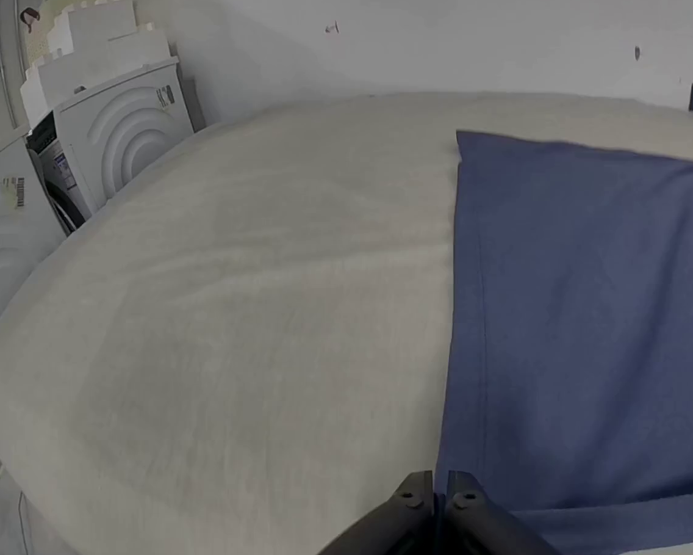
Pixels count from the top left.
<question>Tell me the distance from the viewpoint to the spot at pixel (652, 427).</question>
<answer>The spot at pixel (652, 427) sits 110 mm from the camera.</answer>
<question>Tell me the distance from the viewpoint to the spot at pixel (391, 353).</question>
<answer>The spot at pixel (391, 353) sits 195 mm from the camera.</answer>
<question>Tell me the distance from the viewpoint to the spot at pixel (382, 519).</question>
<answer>The spot at pixel (382, 519) sits 74 mm from the camera.</answer>
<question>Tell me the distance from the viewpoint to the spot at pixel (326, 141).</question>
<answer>The spot at pixel (326, 141) sits 576 mm from the camera.</answer>
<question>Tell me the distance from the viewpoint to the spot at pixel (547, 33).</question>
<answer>The spot at pixel (547, 33) sits 773 mm from the camera.</answer>
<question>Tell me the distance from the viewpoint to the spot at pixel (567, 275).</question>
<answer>The spot at pixel (567, 275) sits 201 mm from the camera.</answer>
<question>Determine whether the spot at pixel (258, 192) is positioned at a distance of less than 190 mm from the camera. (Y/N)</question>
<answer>N</answer>
